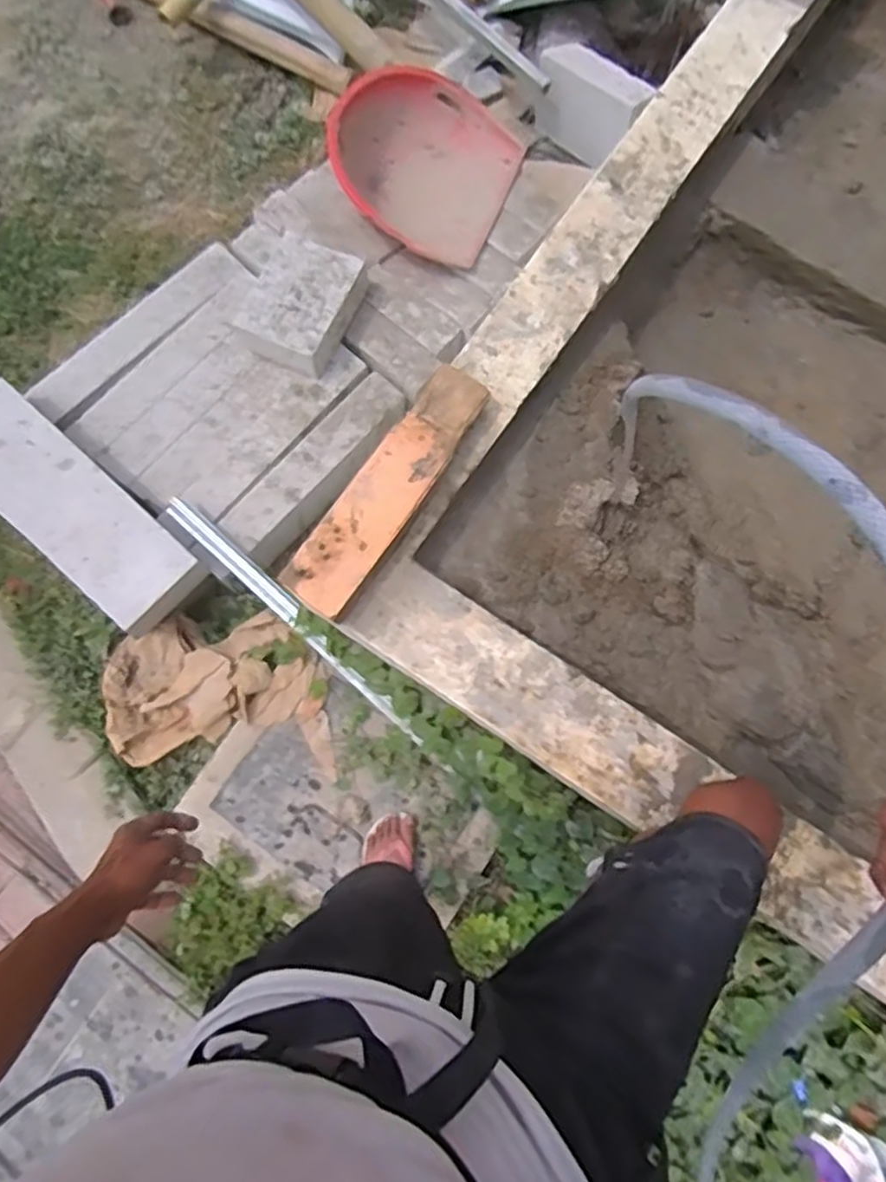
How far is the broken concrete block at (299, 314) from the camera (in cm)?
155.9
